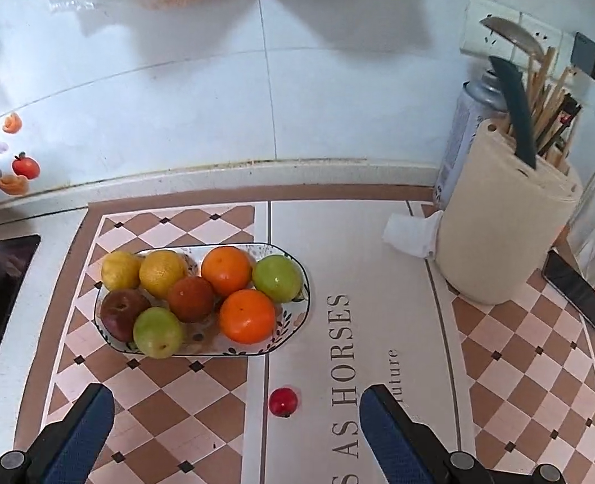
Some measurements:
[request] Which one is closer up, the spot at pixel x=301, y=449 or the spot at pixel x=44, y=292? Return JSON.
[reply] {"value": "spot at pixel x=301, y=449"}
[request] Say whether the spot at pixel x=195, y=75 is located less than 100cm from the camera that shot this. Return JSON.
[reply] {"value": true}
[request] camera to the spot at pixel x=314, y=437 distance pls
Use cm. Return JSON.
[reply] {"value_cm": 32.7}
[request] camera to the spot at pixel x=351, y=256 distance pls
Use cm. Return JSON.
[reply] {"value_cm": 48.2}
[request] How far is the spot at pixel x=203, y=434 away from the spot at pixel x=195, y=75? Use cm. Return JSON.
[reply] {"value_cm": 44.8}
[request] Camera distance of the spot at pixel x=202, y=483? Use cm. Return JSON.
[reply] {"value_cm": 28.8}
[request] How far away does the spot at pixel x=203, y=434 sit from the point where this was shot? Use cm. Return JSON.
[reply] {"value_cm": 32.3}
